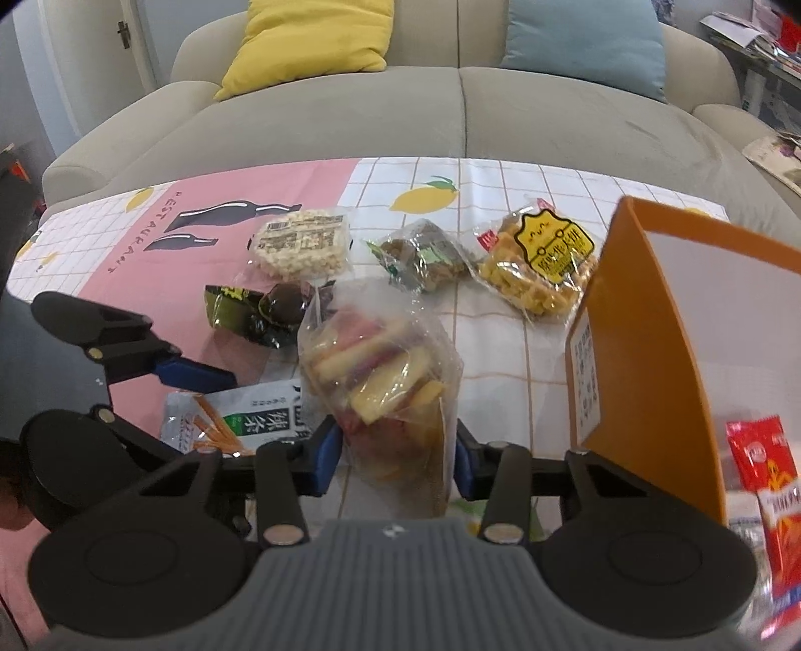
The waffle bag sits 9 inches from the camera.
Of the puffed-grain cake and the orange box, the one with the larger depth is the puffed-grain cake.
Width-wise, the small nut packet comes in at 2 inches.
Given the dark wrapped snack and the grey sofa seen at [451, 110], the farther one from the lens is the grey sofa.
